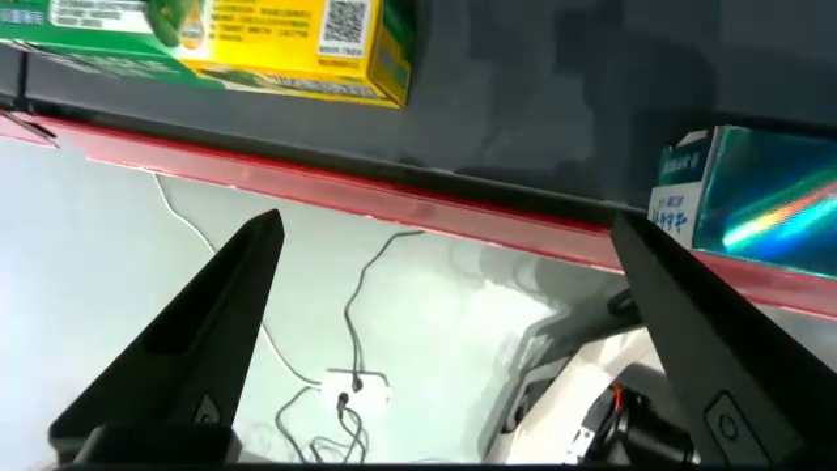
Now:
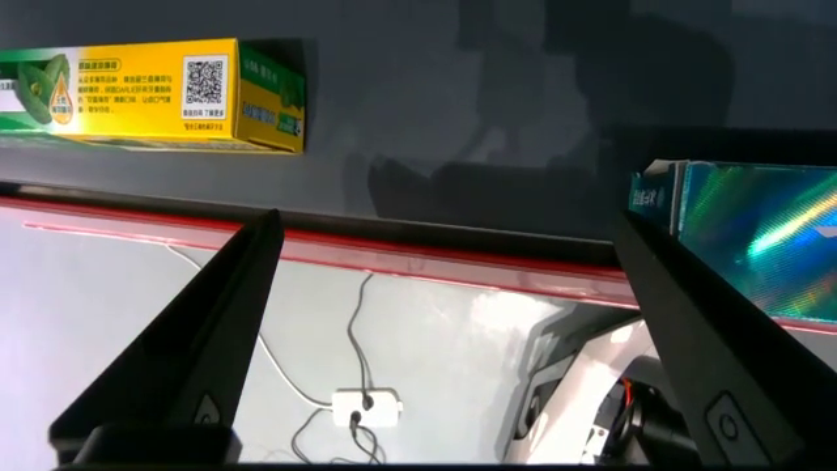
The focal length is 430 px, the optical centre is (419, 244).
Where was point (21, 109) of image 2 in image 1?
[149, 31]
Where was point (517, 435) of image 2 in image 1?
[504, 429]
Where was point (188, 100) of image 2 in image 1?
[326, 37]
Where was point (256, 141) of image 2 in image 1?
[380, 87]
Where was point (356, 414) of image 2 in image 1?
[344, 395]
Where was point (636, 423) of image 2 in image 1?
[621, 428]
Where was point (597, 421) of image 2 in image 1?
[584, 423]
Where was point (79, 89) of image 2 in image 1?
[212, 16]
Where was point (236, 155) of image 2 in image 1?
[337, 102]
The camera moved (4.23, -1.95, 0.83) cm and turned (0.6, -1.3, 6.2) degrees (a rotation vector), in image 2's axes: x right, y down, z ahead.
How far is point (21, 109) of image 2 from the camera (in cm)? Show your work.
In image 1: (149, 31)
Lens distortion: small
Without the rotation = (149, 31) rotated by (-0.6, 1.3, -6.2) degrees = (143, 69)
Disparity in x = 143 - 21 = 122 px
Pixels from centre = 143 - 419 = -276 px
Depth = (focal length × move right - pixels from centre × move ahead) / disparity = (430 × 4.23 - (-276) × 0.83) / 122 = (1818.9 - (-229.08)) / 122 = 2047.98 / 122 = 16.8 cm
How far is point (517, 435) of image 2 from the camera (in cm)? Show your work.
In image 1: (504, 429)
Lens distortion: small
Without the rotation = (504, 429) rotated by (-0.6, 1.3, -6.2) degrees = (535, 424)
Disparity in x = 535 - 517 = 18 px
Pixels from centre = 535 - 419 = 116 px
Depth = (focal length × move right - pixels from centre × move ahead) / disparity = (430 × 4.23 - 116 × 0.83) / 18 = (1818.9 - 96.28) / 18 = 1722.62 / 18 = 95.7 cm
